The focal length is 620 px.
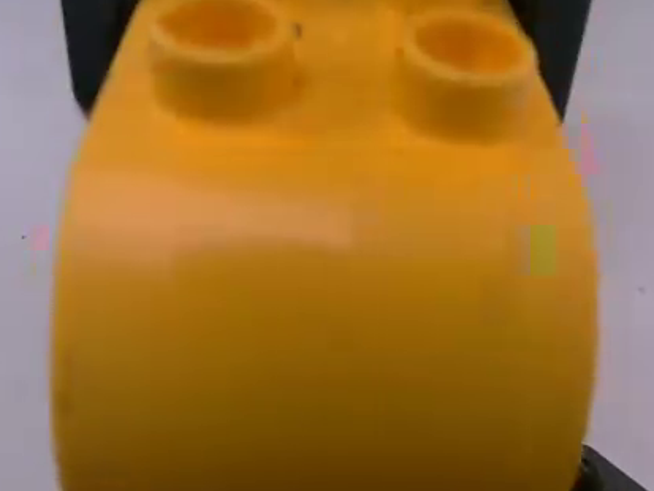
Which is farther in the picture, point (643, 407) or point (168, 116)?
point (643, 407)

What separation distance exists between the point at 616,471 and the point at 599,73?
144 mm

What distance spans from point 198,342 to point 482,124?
0.075 ft

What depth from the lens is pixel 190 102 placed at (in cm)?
3.9

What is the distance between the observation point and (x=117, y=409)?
3.6 centimetres

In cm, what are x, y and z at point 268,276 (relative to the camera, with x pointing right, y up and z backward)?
(-0.3, -0.2, -3.5)

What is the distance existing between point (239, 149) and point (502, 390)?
22mm

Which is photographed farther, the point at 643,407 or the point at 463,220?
the point at 643,407

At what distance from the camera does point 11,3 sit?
210 mm

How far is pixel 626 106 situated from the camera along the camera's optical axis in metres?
0.177

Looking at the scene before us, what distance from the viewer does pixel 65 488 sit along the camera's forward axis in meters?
0.039

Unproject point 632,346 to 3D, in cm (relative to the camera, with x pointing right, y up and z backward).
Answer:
(6.4, -2.1, -12.6)

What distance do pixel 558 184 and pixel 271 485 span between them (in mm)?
26

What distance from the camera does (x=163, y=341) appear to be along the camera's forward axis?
1.39 inches

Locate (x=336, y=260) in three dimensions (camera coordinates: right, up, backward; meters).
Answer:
(0.001, -0.001, -0.035)

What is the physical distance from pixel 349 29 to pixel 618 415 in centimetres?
9.9

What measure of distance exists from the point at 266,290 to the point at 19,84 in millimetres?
176

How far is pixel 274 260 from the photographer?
35 millimetres

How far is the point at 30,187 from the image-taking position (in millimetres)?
155

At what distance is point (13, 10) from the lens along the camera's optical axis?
208 mm
